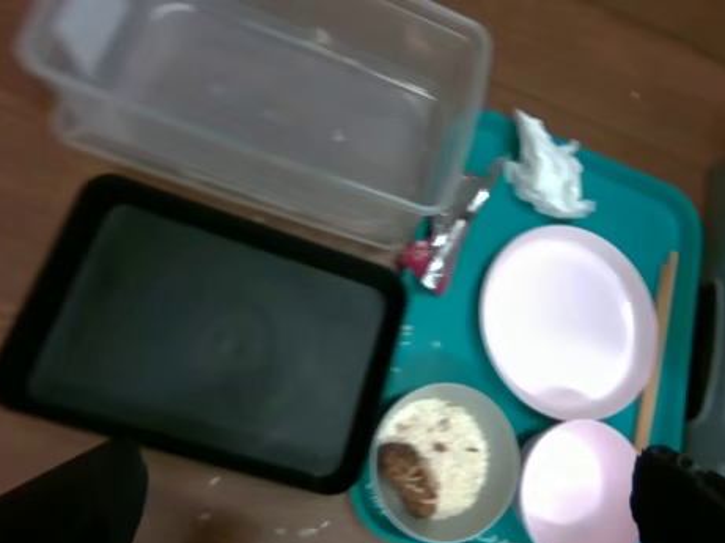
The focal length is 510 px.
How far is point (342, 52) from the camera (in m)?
0.494
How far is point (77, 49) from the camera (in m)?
0.381
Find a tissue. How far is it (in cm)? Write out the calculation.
Position in the image: (544, 173)
Opposite edges: (529, 202), (563, 145)
Size in pixels = √((563 − 529)² + (202 − 145)²) = 66 px
Physical size ≈ 6.4 cm
Distance from the camera = focal length × physical size ÷ size in pixels = 510 × 6.4 ÷ 66 = 49.5 cm
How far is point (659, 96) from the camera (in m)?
0.603
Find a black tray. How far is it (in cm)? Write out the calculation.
Position in the image: (203, 337)
Opposite edges: (36, 283), (379, 392)
Size in pixels = √((379 − 36)² + (392 − 283)²) = 360 px
Physical size ≈ 28.2 cm
Distance from the camera = focal length × physical size ÷ size in pixels = 510 × 28.2 ÷ 360 = 40.0 cm
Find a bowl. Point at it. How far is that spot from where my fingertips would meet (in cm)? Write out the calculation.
Where the fingertips would meet: pixel (385, 466), depth ≈ 9.5 cm
Bowl: pixel (455, 529), depth ≈ 41.0 cm
Forward = object depth − fingertip depth = 41.0 − 9.5 = 31.5 cm
Right of the fingertips ≈ 5.3 cm
Down from the fingertips ≈ 16.3 cm
Straight-line distance = √(forward² + right² + down²) = √(31.5² + 5.3² + 16.3²) = 35.9 cm
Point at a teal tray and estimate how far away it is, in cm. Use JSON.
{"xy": [644, 219], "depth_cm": 55.3}
